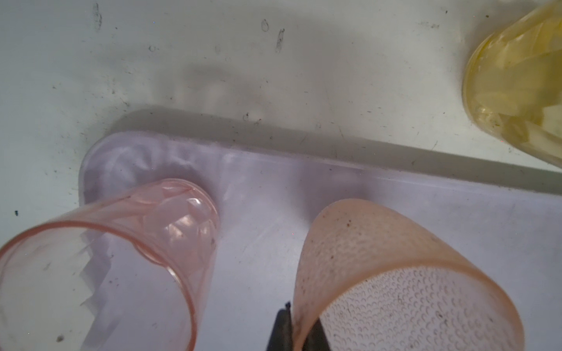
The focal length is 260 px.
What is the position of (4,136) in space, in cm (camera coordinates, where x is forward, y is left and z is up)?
(16.2, 16.0, 2.1)

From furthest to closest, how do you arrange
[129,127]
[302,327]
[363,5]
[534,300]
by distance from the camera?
1. [534,300]
2. [129,127]
3. [363,5]
4. [302,327]

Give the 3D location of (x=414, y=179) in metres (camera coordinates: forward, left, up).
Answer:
(0.158, -0.083, -0.002)

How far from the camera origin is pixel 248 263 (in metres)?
0.18

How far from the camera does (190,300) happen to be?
0.10 meters

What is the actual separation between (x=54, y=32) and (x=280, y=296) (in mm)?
196

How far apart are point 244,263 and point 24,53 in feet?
0.54

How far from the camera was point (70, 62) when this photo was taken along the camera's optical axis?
0.15 meters

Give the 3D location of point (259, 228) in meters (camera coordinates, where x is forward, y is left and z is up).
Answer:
(0.171, 0.013, -0.032)

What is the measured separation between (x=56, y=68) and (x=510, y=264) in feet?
1.00

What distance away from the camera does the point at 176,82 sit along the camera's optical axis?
0.15 metres

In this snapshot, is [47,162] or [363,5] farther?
[47,162]

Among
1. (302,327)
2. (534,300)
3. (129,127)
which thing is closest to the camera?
(302,327)

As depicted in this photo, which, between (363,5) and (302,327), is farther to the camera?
(363,5)

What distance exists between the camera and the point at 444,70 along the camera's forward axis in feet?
0.48

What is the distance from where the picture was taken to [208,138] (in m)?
0.16

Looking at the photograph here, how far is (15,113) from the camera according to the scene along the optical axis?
6.22 inches

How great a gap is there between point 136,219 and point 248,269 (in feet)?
0.32

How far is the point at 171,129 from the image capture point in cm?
15.8

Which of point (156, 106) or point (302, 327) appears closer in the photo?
point (302, 327)

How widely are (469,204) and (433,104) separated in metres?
0.07

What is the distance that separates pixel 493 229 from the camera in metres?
0.17

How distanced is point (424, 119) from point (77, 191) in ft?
0.71
